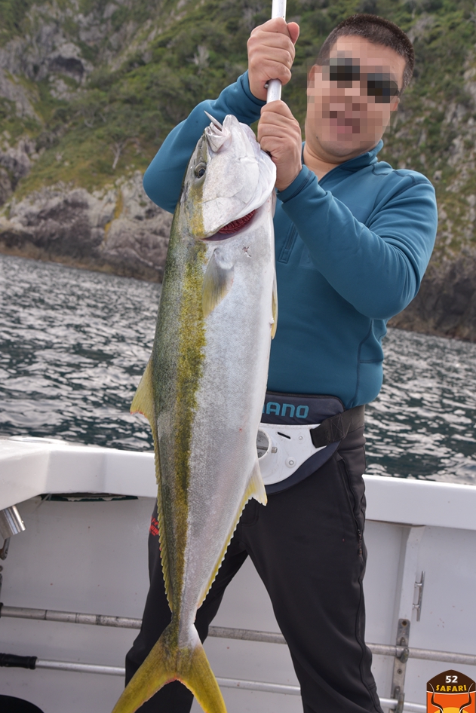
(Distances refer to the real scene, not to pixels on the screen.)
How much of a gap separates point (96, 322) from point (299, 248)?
66.0ft

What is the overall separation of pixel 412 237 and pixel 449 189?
2906 inches

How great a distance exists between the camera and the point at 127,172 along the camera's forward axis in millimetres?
71577

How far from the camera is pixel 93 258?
60.6 m

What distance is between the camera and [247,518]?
1.86m

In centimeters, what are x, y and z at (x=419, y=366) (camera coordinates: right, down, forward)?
(838, 47, 2537)

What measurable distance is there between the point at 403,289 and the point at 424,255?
213 mm

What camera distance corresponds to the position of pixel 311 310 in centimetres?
187

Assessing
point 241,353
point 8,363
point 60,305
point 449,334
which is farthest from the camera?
point 449,334

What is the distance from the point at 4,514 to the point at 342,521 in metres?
1.38

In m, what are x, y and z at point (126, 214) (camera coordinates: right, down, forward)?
(-13.01, -16.56, 63.71)

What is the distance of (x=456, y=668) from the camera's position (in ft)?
8.62

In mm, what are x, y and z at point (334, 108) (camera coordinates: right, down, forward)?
(337, -868, 1922)

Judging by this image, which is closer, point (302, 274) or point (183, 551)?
point (183, 551)

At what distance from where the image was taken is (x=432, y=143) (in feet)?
243

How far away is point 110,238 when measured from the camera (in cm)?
6156

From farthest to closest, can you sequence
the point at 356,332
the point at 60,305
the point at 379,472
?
the point at 60,305
the point at 379,472
the point at 356,332

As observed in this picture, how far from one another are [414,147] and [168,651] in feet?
271

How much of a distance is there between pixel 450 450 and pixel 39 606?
10.8 meters

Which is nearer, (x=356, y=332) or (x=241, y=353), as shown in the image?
(x=241, y=353)

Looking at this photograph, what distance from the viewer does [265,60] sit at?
1.63 metres

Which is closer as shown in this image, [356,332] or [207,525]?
[207,525]

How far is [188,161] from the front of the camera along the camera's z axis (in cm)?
184
